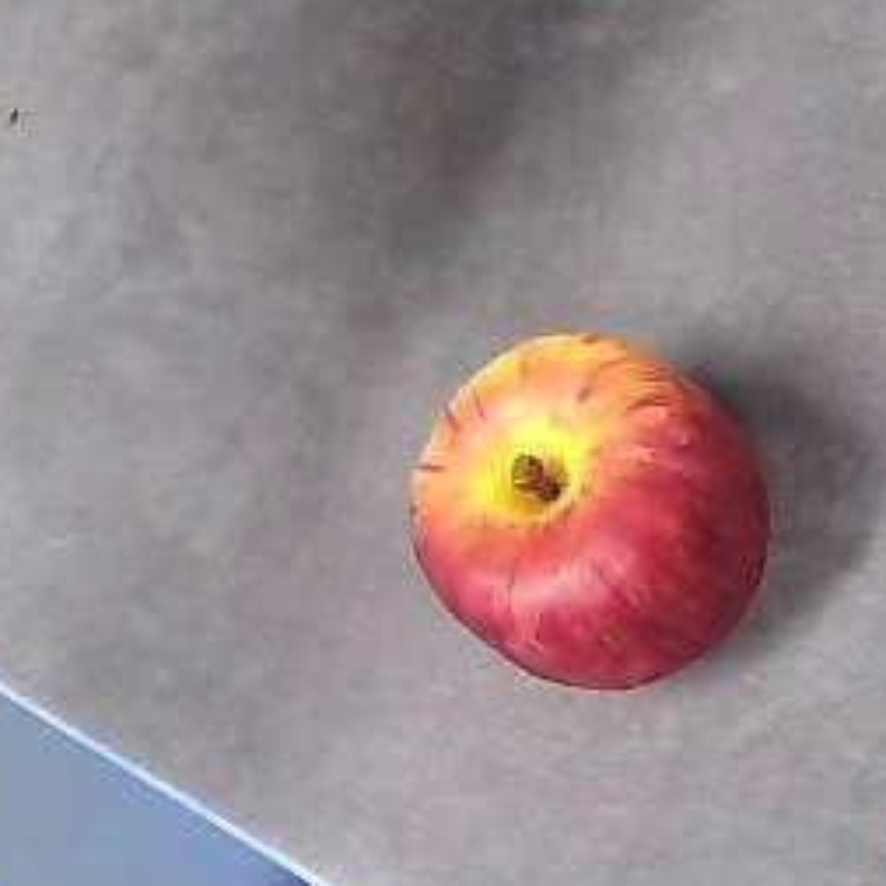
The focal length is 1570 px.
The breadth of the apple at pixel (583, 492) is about 2.8in.
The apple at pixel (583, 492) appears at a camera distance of 11.9in.
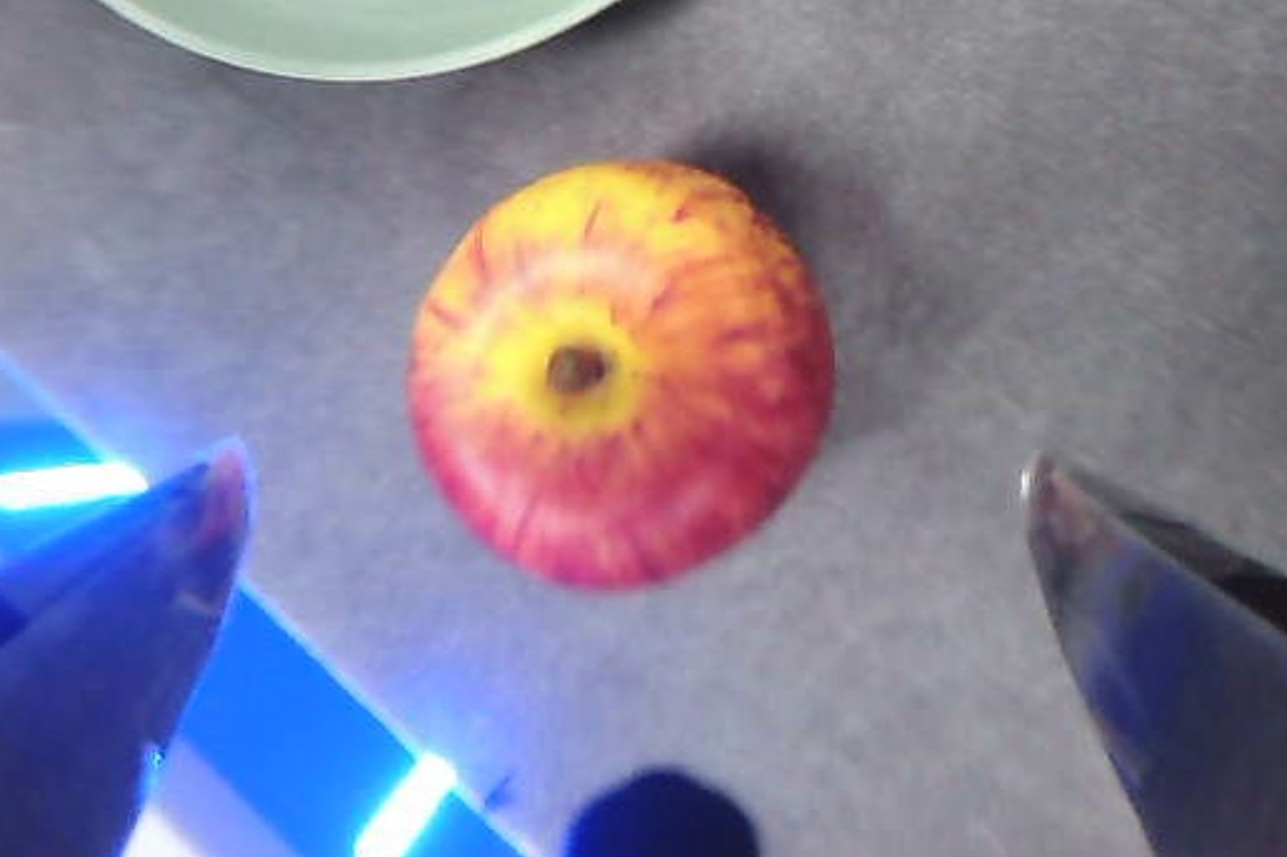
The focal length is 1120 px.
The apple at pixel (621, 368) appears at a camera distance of 6.7in.
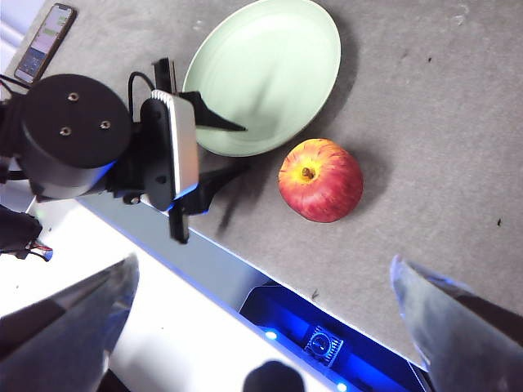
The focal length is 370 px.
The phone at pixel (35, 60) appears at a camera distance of 26.5in.
